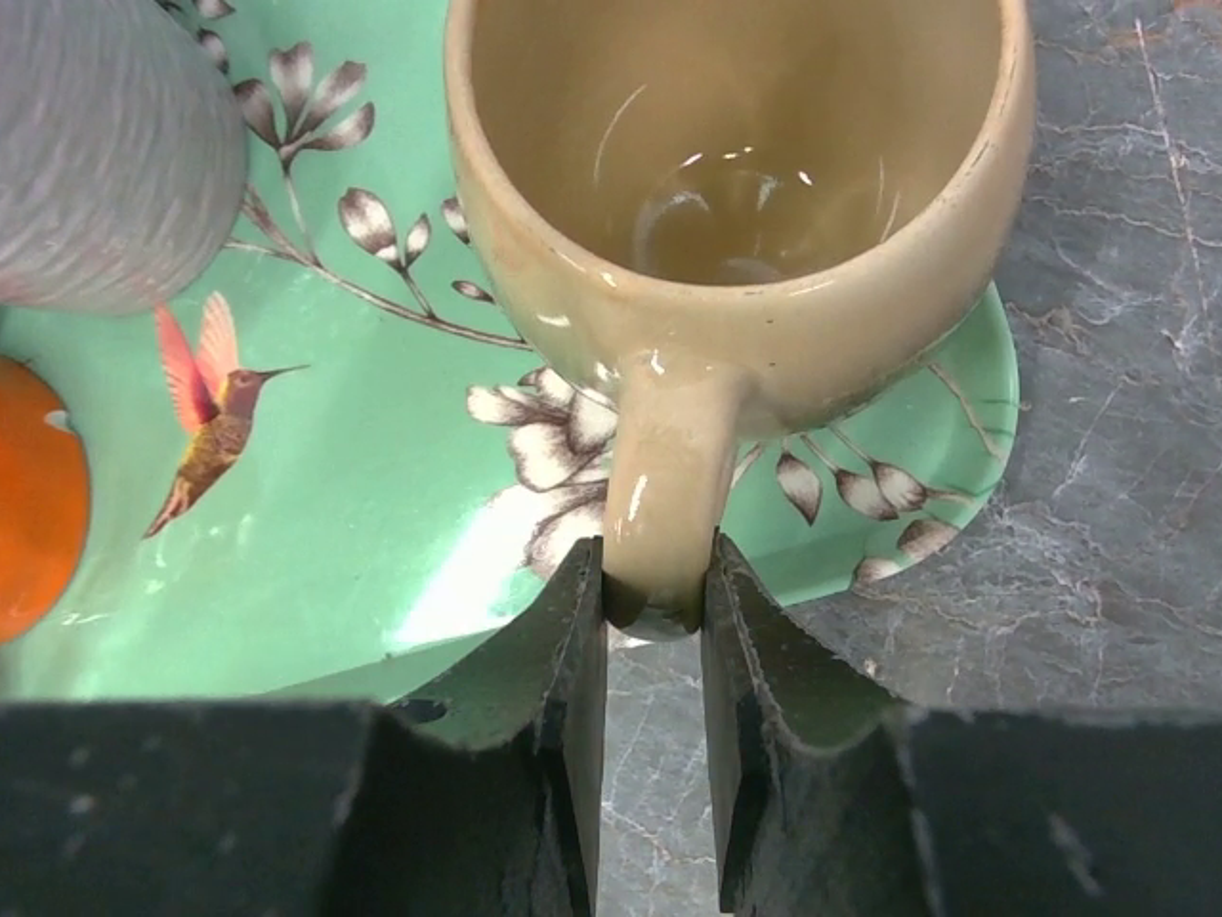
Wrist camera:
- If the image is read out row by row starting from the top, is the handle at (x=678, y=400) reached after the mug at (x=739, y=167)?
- yes
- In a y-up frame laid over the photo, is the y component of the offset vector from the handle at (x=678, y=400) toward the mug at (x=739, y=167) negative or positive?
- positive
